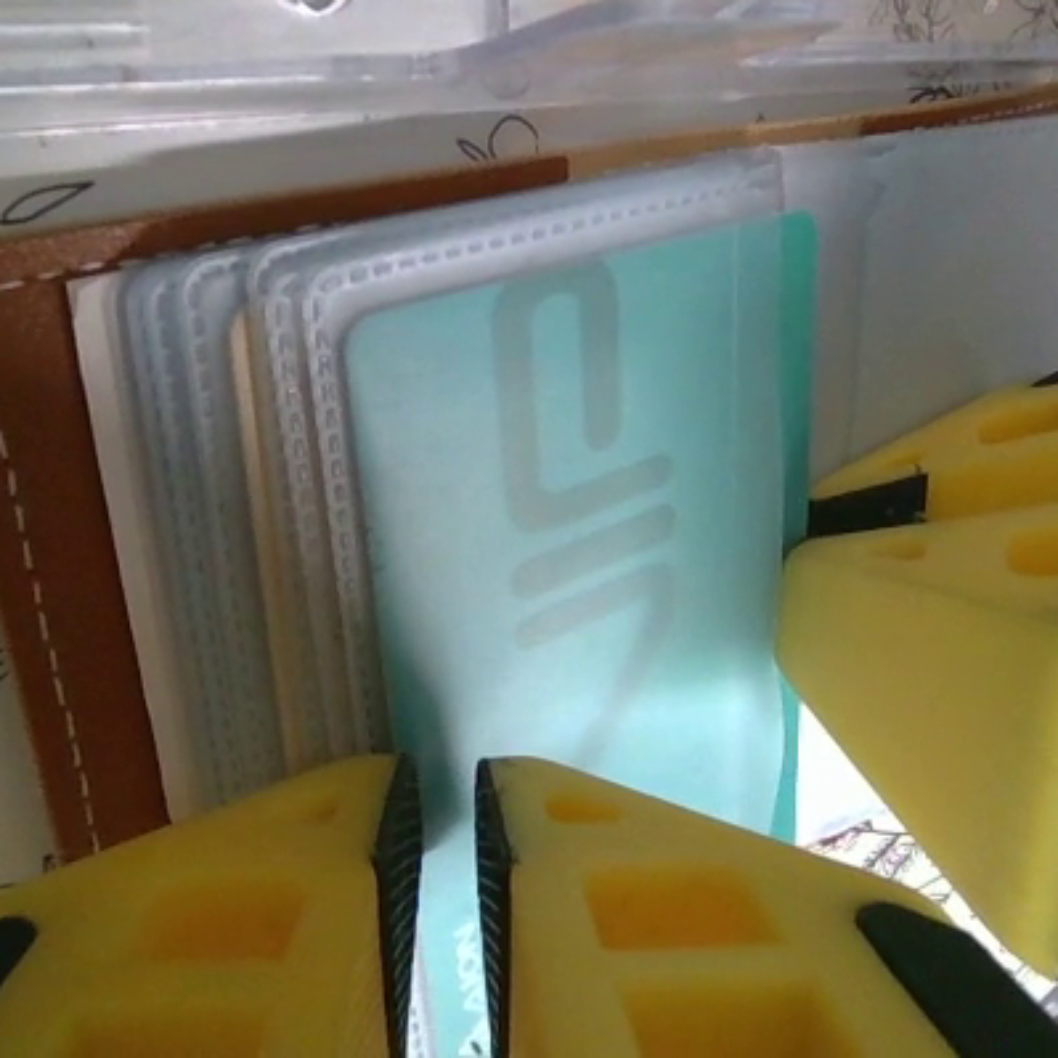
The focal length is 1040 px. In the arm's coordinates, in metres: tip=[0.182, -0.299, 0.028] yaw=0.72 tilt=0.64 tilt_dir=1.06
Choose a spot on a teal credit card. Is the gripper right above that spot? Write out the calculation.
Teal credit card: pixel (603, 555)
Spot straight below the gripper: (433, 792)
Error right in the image ≈ 0.019 m
Error up in the image ≈ 0.019 m
Image right, in the arm's axes = (cos(yaw), sin(yaw)) = (cos(0.72), sin(0.72)) = (0.752, 0.659)
Image up, in the arm's axes = (-sin(yaw), cos(yaw)) = (-0.659, 0.752)
Move = error right × image right + error up × image up = 0.019 × (0.752, 0.659) + 0.019 × (-0.659, 0.752) = (0.002, 0.027) m
Target = tip + move = (0.182, -0.299) + (0.002, 0.027) = (0.184, -0.272) m
Distance to move = √(0.002² + 0.027²) = 0.027 m
Lined up (within 0.02 m)? 0.027 ≥ 0.02, so no
